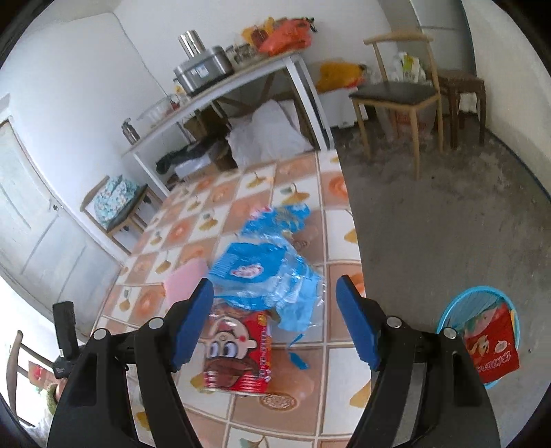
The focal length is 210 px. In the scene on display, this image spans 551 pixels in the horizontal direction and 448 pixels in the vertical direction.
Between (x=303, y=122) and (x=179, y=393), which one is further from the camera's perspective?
(x=303, y=122)

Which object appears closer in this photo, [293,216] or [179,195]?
[293,216]

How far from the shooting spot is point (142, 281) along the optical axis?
406mm

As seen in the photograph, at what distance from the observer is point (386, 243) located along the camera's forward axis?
743 millimetres

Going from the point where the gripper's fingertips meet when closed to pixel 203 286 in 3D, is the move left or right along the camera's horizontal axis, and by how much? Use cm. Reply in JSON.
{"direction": "left", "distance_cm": 3.8}

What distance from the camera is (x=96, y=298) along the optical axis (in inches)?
51.70

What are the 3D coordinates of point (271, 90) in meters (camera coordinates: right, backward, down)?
(-0.019, -1.633, -1.240)

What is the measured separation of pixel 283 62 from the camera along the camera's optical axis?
2.125 feet

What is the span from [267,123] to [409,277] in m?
1.263

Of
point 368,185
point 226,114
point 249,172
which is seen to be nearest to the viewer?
point 249,172

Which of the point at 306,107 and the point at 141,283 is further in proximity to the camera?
the point at 306,107

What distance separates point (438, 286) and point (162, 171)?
65.90 inches

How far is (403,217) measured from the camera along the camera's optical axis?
77.7 centimetres

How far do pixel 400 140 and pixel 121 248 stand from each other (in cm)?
217.0

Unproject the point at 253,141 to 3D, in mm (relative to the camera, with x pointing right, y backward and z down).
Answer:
(-133, -1386, -596)

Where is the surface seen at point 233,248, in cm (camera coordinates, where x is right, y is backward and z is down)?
(-4.9, -26.0, 2.5)

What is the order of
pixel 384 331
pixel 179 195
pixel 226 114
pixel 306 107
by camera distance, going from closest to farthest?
1. pixel 384 331
2. pixel 179 195
3. pixel 306 107
4. pixel 226 114

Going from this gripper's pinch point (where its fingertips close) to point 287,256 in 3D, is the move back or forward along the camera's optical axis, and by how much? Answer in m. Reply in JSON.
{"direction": "forward", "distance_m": 0.084}

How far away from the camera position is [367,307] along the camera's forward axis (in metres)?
0.083

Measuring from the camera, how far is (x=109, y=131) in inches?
53.71

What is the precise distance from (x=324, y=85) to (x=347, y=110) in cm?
35.7

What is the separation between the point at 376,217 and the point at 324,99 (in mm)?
1128

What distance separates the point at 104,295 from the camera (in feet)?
4.573

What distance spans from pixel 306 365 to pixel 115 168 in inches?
79.70

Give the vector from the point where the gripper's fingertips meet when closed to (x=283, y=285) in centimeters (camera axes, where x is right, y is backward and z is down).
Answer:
(0.8, -6.3, 1.7)

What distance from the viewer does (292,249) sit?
22.4cm

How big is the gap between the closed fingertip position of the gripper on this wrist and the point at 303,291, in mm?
78
